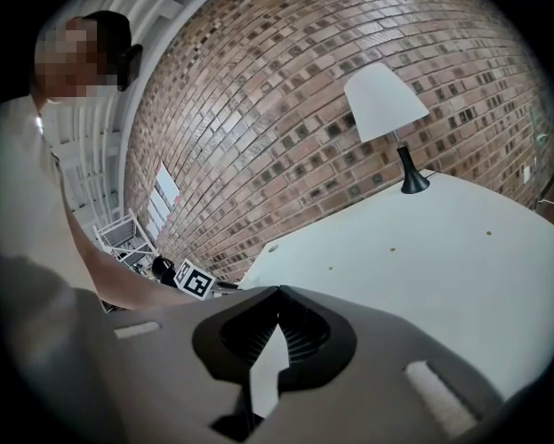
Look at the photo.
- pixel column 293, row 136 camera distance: 0.469 meters
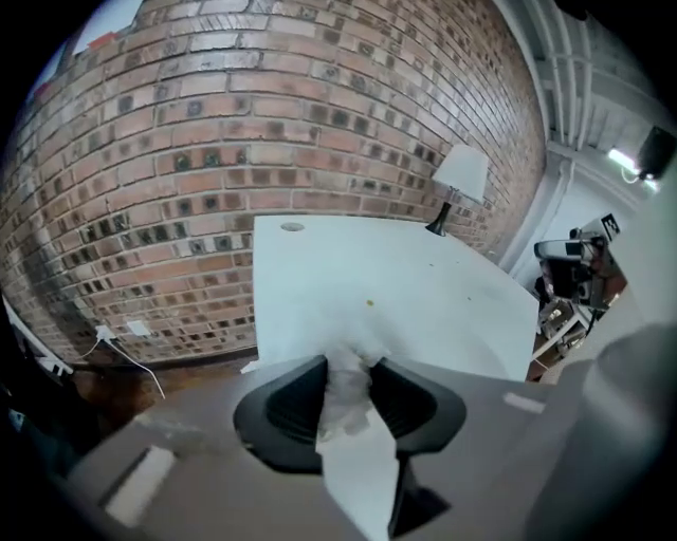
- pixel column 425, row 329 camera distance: 0.202 meters
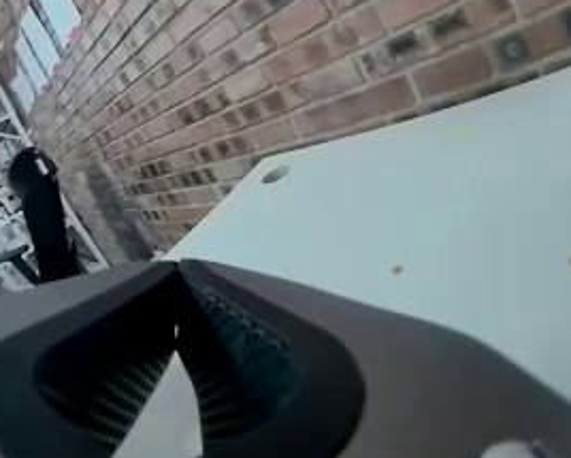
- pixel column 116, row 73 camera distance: 0.787 meters
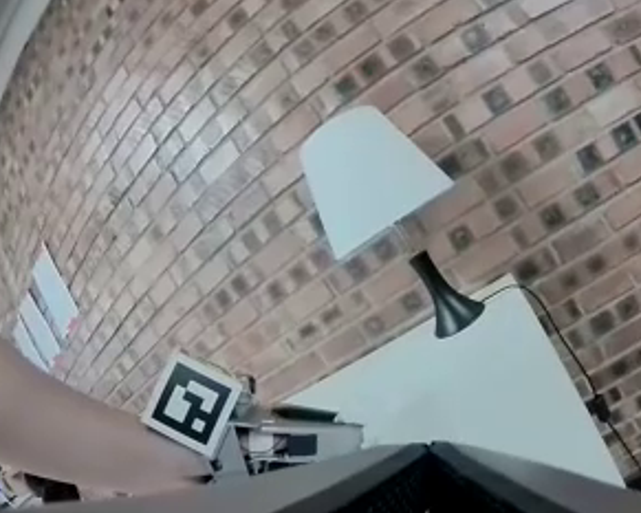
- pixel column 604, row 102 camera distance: 0.422 meters
